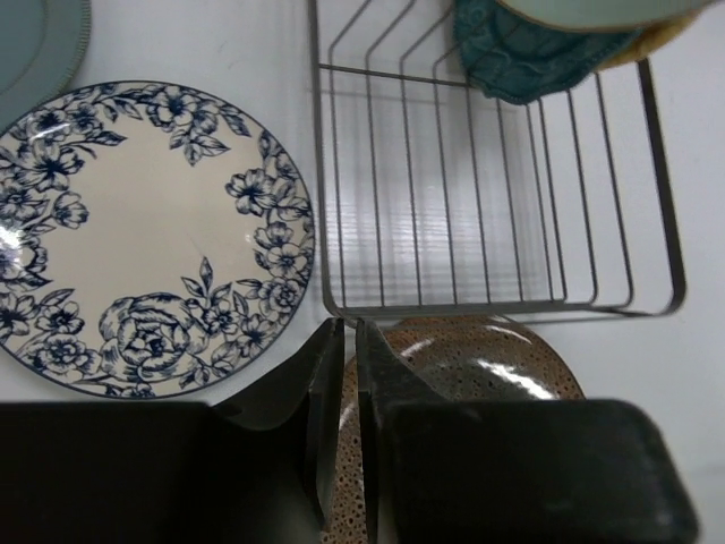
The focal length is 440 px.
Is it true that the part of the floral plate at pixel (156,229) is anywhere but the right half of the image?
yes
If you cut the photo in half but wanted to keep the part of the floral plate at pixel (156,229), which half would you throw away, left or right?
right
